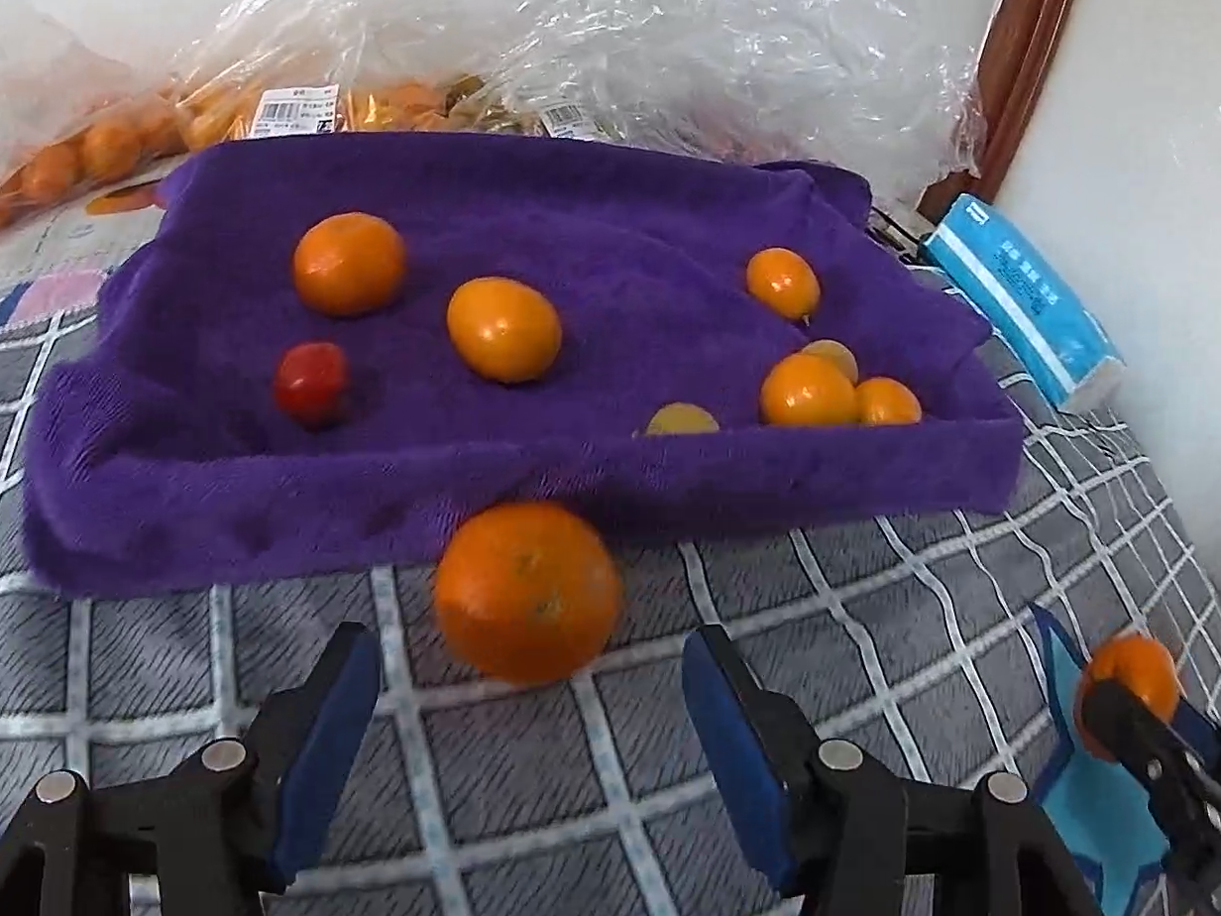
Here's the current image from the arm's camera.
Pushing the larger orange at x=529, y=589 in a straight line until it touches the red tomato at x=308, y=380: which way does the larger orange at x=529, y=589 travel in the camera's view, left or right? Left.
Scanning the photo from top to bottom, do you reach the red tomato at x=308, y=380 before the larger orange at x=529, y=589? Yes.
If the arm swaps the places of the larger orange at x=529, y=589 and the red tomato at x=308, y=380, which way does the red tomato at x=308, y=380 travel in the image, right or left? Right.
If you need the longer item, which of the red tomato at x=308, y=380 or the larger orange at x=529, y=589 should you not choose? The red tomato.
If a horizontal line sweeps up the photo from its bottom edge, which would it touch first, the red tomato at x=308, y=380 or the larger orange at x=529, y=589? The larger orange.
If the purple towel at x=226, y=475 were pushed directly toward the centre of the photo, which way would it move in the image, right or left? Right.
